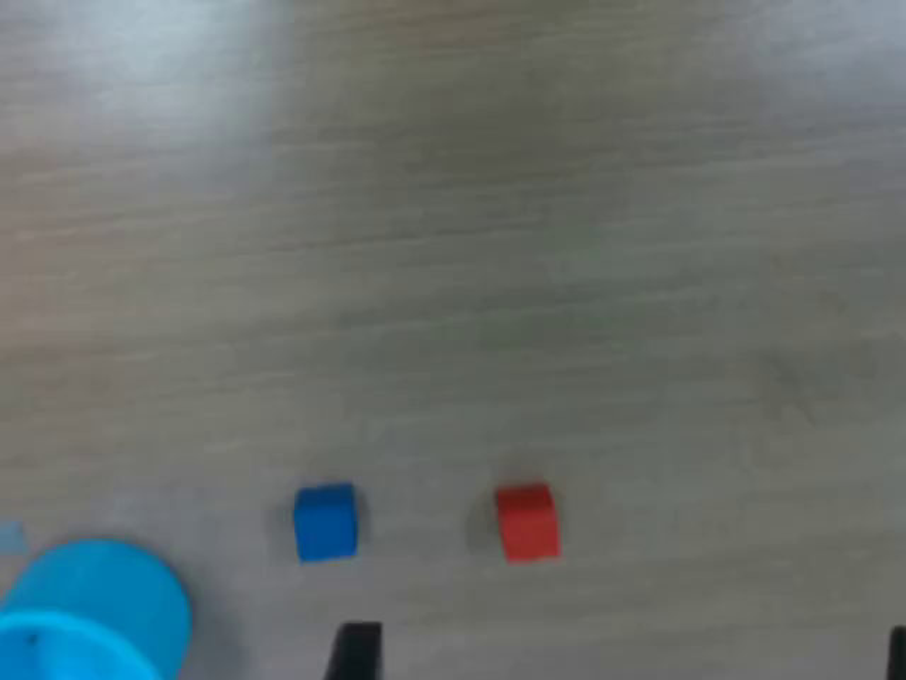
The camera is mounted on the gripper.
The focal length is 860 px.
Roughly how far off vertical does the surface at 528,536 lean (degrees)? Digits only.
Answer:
88
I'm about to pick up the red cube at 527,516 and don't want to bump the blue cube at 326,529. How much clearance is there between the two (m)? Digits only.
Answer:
0.064
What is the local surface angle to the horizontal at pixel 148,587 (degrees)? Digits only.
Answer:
86
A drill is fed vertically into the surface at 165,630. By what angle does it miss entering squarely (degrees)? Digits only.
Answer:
85
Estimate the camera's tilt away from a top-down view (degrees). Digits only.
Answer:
16
